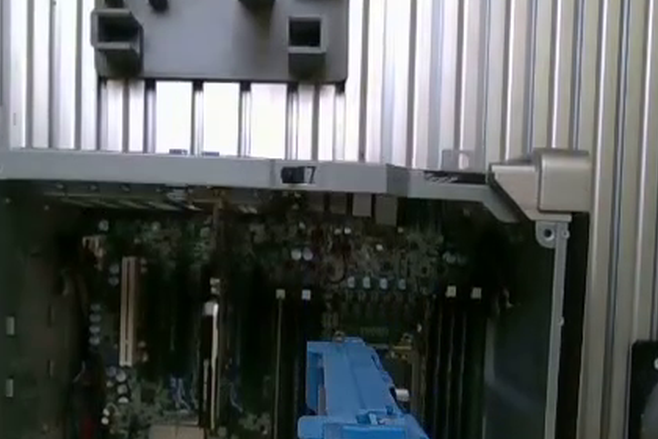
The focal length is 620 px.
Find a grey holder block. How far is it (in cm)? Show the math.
Position in the image: (116, 33)
Edges: (116, 8), (116, 77)
Span in the image = 77 - 8 = 69 px
Actual span ≈ 5.5 cm
Depth = focal length · actual span / span in the image = 620 · 5.5 / 69 = 49.4 cm
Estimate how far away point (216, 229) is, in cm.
50.4
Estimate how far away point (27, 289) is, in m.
0.402
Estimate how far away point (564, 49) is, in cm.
52.6
